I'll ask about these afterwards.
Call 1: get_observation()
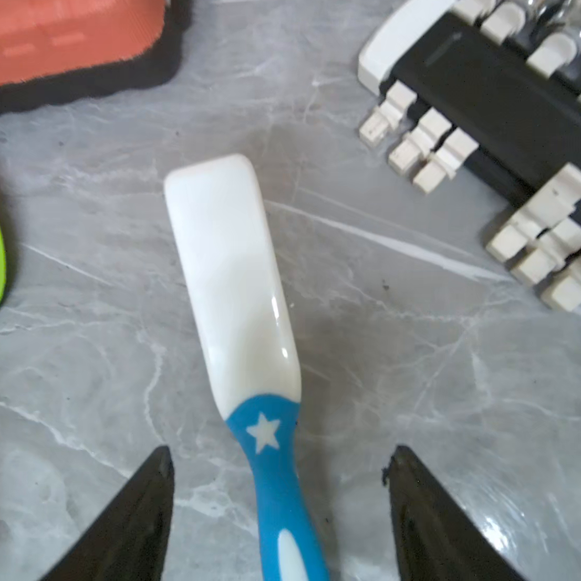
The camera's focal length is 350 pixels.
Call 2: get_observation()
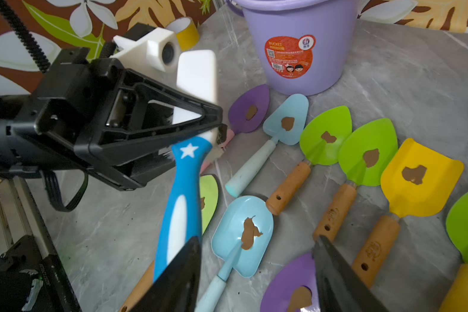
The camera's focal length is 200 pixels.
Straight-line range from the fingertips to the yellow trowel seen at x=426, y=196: 26.0 cm.
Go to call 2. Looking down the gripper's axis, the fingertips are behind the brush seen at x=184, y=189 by 3.1 cm.
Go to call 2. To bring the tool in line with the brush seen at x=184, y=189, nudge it left.
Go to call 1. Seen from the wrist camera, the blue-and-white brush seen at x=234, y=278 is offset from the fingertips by 1.7 cm left.
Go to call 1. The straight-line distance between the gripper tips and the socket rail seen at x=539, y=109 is 16.1 cm.
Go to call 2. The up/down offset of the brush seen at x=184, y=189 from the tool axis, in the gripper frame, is 0.5 cm up.
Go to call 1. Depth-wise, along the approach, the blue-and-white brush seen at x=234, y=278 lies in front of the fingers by 4.9 cm.
